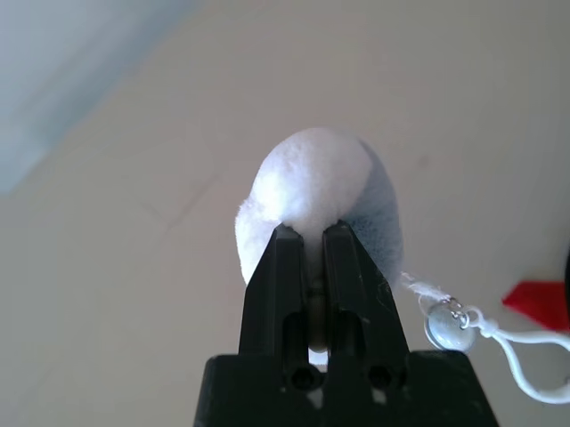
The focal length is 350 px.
Measured from the camera, the closer of the white wad @ (312, 182) and the spot at (387, 354) is the spot at (387, 354).
The spot at (343, 347) is at a depth of 8 cm.
From the lens, the spot at (375, 174) is about 13 cm away.
Measured from the camera, the spot at (448, 362) is 6 cm away.
Relative to the camera, the spot at (316, 267) sits at a depth of 11 cm.
The spot at (352, 252) sits 10 cm from the camera.
